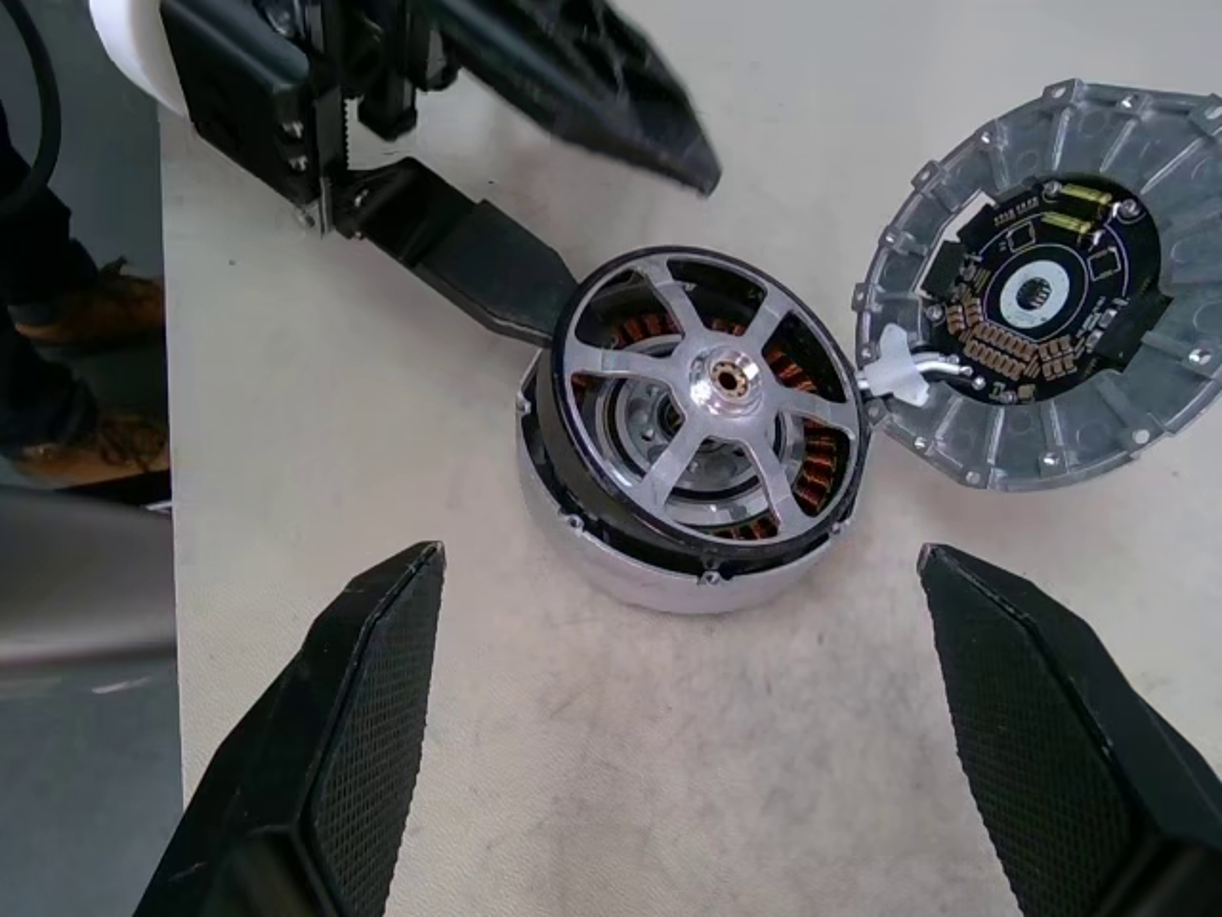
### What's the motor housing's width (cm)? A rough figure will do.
approx. 8 cm

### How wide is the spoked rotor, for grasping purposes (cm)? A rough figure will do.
approx. 8 cm

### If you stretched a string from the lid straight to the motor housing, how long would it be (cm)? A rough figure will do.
approx. 10 cm

